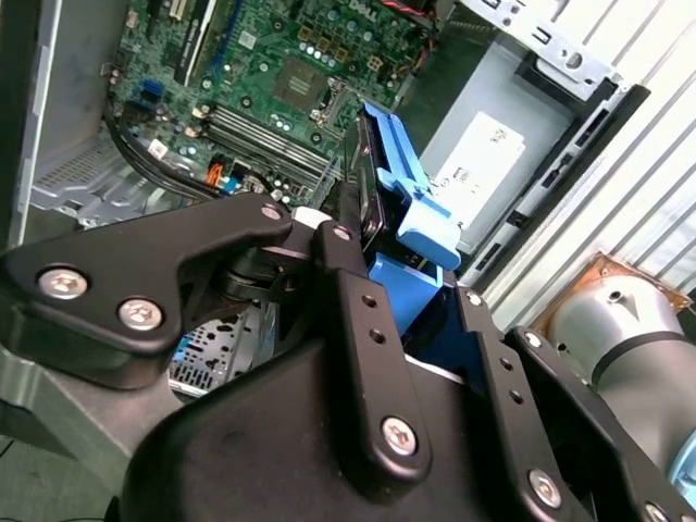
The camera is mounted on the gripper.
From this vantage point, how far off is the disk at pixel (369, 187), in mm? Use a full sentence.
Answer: The disk at pixel (369, 187) has a depth from the camera of 160 mm.
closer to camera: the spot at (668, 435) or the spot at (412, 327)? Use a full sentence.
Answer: From the camera's viewpoint, the closer of the spot at (668, 435) and the spot at (412, 327) is the spot at (412, 327).
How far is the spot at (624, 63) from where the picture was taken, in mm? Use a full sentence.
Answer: From the viewpoint of this photo, the spot at (624, 63) is 416 mm away.
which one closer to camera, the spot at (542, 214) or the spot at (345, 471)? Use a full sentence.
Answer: In the comparison between the spot at (542, 214) and the spot at (345, 471), the closer to the camera is the spot at (345, 471).
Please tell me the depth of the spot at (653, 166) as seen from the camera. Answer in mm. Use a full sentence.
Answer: The spot at (653, 166) sits 470 mm from the camera.
